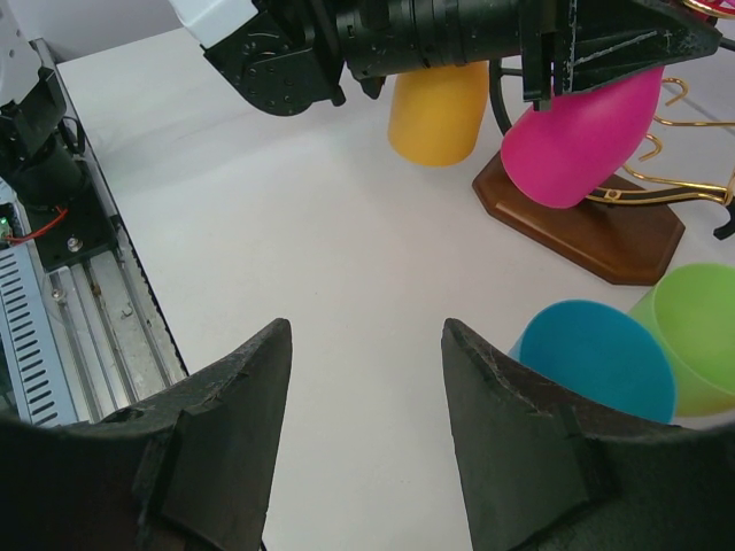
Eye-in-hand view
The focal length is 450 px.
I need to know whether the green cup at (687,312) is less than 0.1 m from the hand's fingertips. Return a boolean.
False
